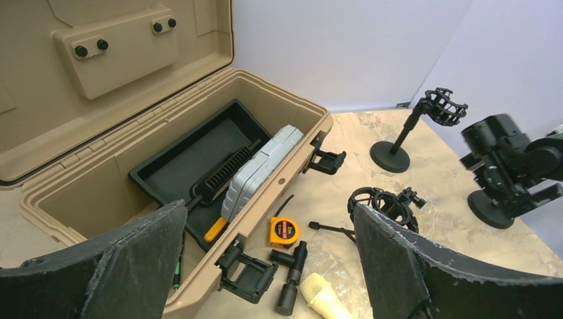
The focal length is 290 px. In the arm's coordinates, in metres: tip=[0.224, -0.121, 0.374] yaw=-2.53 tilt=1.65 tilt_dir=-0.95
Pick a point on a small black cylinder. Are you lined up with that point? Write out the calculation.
Small black cylinder: pixel (286, 302)
Where the gripper would land if lowered vertically: below the image
Error right in the image ~ 0.070 m
Error up in the image ~ 0.078 m
Image right, in the arm's axes = (cos(yaw), sin(yaw)) = (cos(-2.53), sin(-2.53)) = (-0.819, -0.574)
Image up, in the arm's axes = (-sin(yaw), cos(yaw)) = (0.574, -0.819)
Move = error right * image right + error up * image up = 0.070 * (-0.819, -0.574) + 0.078 * (0.574, -0.819) = (-0.013, -0.104) m
Goal = tip + move = (0.224, -0.121) + (-0.013, -0.104) = (0.211, -0.225) m
Distance to move = sqrt((-0.013)**2 + (-0.104)**2) = 0.105 m
Lined up (within 0.02 m)? 0.105 >= 0.02, so no
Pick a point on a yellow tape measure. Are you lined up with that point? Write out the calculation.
Yellow tape measure: pixel (284, 228)
Where the gripper would land if lowered vertically: below the image
Error right in the image ~ 0.068 m
Error up in the image ~ 0.212 m
Image right, in the arm's axes = (cos(yaw), sin(yaw)) = (cos(-2.53), sin(-2.53)) = (-0.819, -0.574)
Image up, in the arm's axes = (-sin(yaw), cos(yaw)) = (0.574, -0.819)
Move = error right * image right + error up * image up = 0.068 * (-0.819, -0.574) + 0.212 * (0.574, -0.819) = (0.066, -0.213) m
Goal = tip + move = (0.224, -0.121) + (0.066, -0.213) = (0.290, -0.334) m
Distance to move = sqrt(0.066**2 + (-0.213)**2) = 0.223 m
Lined up (within 0.02 m)? 0.223 >= 0.02, so no
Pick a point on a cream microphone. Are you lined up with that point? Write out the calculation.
Cream microphone: pixel (319, 295)
Where the gripper would land if lowered vertically: below the image
Error right in the image ~ 0.120 m
Error up in the image ~ 0.084 m
Image right, in the arm's axes = (cos(yaw), sin(yaw)) = (cos(-2.53), sin(-2.53)) = (-0.819, -0.574)
Image up, in the arm's axes = (-sin(yaw), cos(yaw)) = (0.574, -0.819)
Move = error right * image right + error up * image up = 0.120 * (-0.819, -0.574) + 0.084 * (0.574, -0.819) = (-0.050, -0.138) m
Goal = tip + move = (0.224, -0.121) + (-0.050, -0.138) = (0.174, -0.259) m
Distance to move = sqrt((-0.050)**2 + (-0.138)**2) = 0.147 m
Lined up (within 0.02 m)? 0.147 >= 0.02, so no
